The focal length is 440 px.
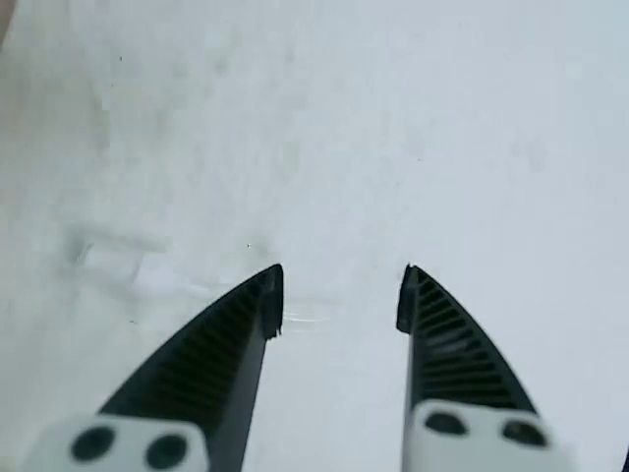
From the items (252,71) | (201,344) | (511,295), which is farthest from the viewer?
(511,295)

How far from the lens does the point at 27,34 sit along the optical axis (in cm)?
21.3

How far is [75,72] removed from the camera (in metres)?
0.220

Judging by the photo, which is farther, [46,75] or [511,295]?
[511,295]

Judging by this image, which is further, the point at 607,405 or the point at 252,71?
the point at 607,405

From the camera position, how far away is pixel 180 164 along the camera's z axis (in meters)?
0.238

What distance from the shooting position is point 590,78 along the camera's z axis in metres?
0.370

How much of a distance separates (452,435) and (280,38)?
24.6cm

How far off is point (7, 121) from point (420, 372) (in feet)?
0.727

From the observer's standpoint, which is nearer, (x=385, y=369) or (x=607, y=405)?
(x=385, y=369)

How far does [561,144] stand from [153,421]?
367 millimetres

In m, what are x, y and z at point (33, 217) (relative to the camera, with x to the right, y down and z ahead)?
(-0.140, -0.009, 0.214)

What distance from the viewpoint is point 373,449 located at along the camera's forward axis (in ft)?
0.940

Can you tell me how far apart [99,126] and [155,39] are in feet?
0.182

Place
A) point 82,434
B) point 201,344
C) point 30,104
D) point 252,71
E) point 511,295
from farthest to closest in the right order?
point 511,295 > point 252,71 > point 30,104 > point 201,344 > point 82,434

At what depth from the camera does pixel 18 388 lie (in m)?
0.213

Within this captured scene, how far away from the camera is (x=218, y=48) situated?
0.817 ft

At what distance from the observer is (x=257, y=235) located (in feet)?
0.839

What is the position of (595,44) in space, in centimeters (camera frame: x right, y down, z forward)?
(22.8, -16.1, 37.3)

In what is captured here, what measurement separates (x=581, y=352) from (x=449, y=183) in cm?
18.5

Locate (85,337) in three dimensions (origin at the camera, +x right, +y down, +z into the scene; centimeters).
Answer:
(-12.0, 5.1, 22.4)

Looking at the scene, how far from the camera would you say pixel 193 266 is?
243 millimetres

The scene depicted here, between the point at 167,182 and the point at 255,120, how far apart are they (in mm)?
61
